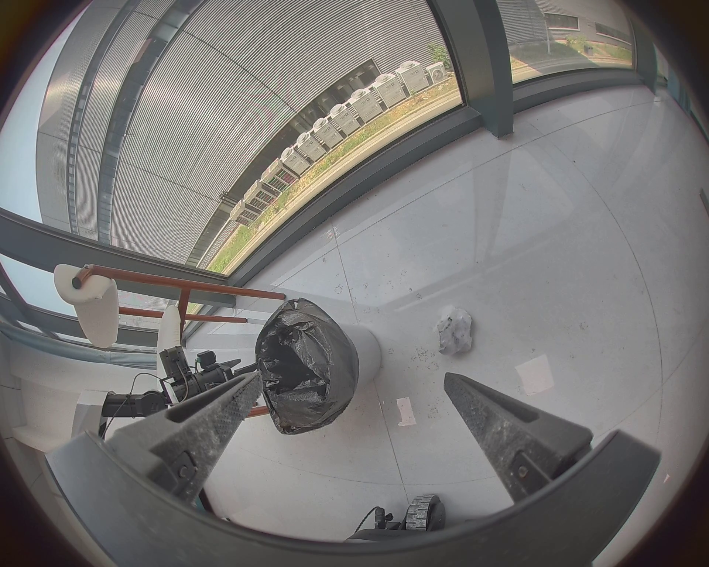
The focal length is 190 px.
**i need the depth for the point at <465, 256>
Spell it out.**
Forty-three centimetres

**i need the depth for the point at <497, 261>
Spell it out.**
Thirty-nine centimetres

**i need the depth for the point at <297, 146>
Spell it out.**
Fifty centimetres

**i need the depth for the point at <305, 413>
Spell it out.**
Twenty-nine centimetres

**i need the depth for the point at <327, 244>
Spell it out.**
Sixty-nine centimetres

